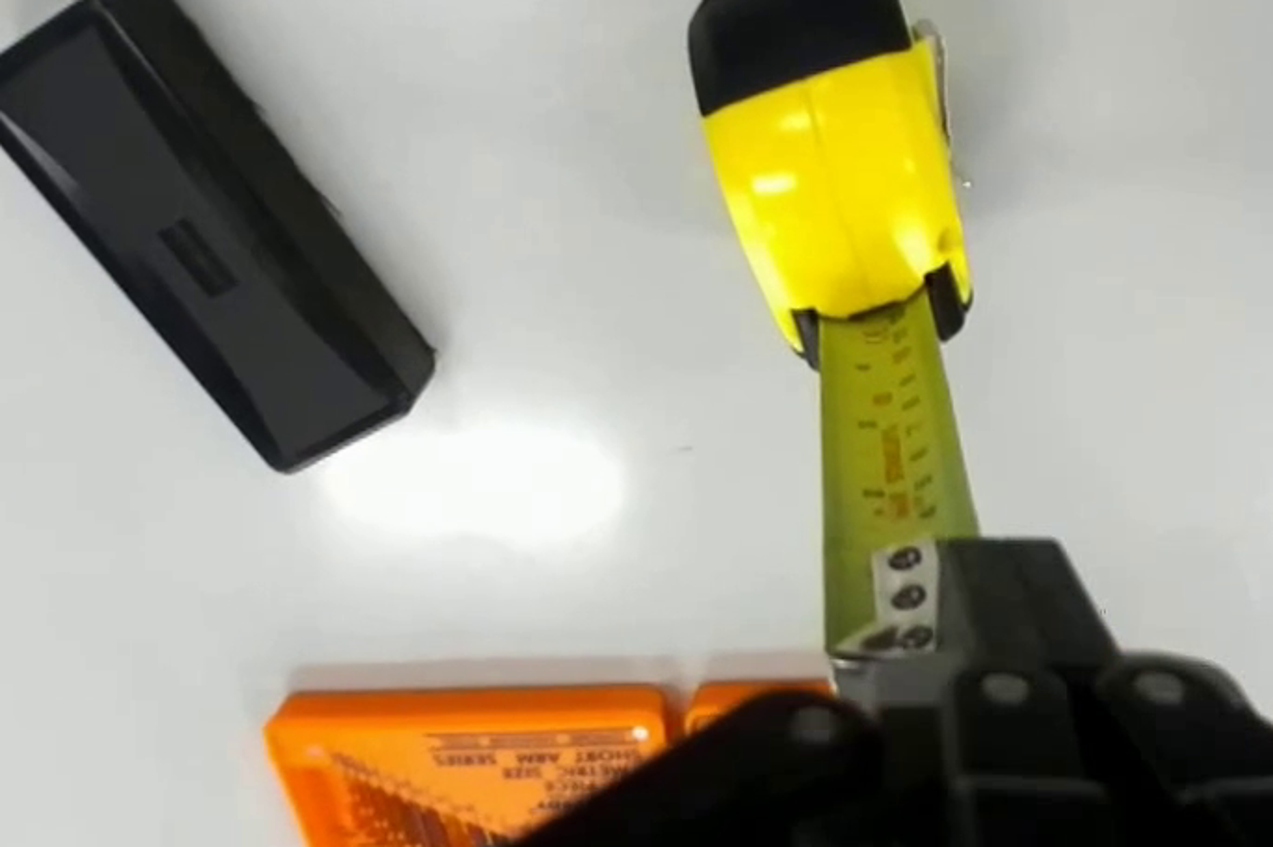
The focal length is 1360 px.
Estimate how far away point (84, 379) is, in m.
0.387
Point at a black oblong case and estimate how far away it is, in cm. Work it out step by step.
Position in the image: (203, 225)
Opposite edges: (125, 294), (291, 159)
Size in the image = sqrt((291 - 125)^2 + (294 - 159)^2) = 214 px
Physical size ≈ 5.3 cm
Distance = focal length * physical size / size in the image = 1360 * 5.3 / 214 = 33.7 cm
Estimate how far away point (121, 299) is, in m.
0.373
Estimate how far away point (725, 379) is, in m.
0.376
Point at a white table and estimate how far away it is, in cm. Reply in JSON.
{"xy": [1151, 272], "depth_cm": 35.3}
